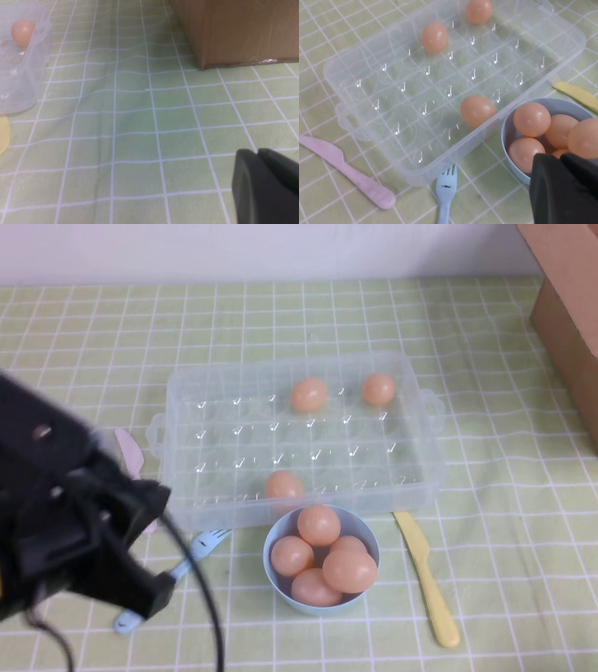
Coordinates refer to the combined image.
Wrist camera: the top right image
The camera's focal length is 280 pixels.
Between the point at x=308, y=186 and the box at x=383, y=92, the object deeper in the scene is the box at x=383, y=92.
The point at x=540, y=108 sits 13.4 in from the camera.
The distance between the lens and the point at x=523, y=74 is 17.6 in.
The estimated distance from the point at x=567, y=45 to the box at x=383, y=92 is 11.8 in.
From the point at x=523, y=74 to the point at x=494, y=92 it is 2.2 in.
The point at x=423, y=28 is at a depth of 19.3 in.
